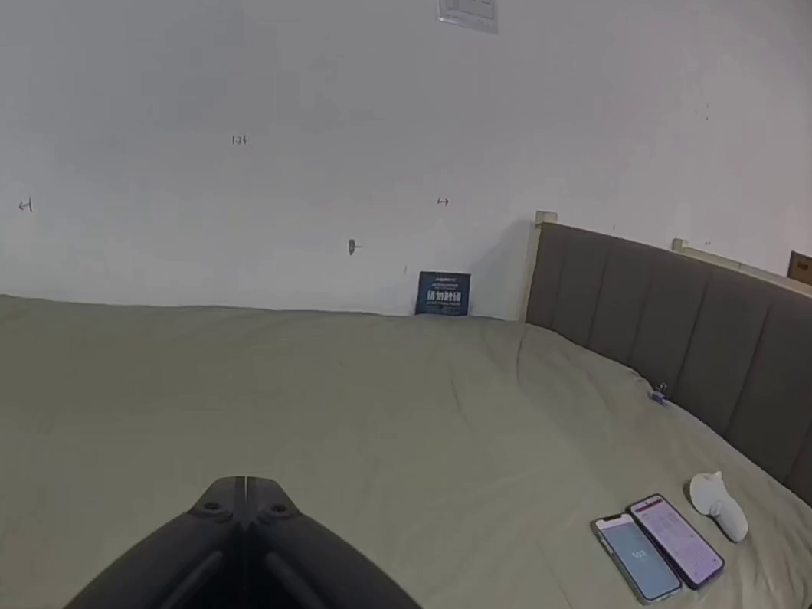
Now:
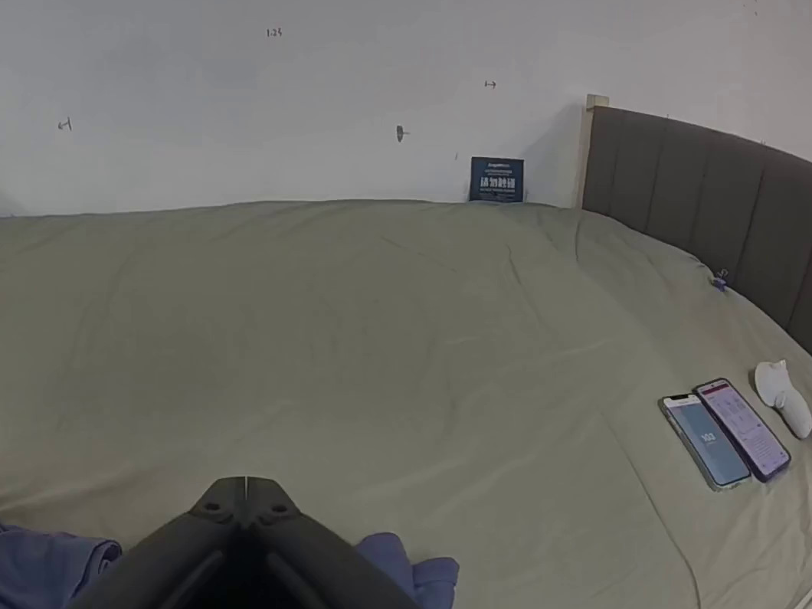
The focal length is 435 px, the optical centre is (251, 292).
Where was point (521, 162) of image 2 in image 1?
[467, 276]
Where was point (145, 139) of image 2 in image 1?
[103, 230]
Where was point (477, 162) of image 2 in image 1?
[425, 276]
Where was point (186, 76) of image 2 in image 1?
[149, 173]
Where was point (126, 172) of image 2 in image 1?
[80, 261]
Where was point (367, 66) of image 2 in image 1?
[325, 179]
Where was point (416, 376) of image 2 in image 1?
[354, 506]
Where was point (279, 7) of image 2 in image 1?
[246, 114]
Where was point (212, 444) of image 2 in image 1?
hidden
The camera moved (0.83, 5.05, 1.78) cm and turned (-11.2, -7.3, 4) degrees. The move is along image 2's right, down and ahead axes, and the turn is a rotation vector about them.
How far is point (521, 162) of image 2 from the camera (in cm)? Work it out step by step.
Match in image 1: (467, 276)
Lens distortion: too large to triangulate
Depth by eye ≈ 109.5 cm
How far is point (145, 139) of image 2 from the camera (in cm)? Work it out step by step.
Match in image 1: (103, 230)
Lens distortion: too large to triangulate
Depth by eye ≈ 118.0 cm
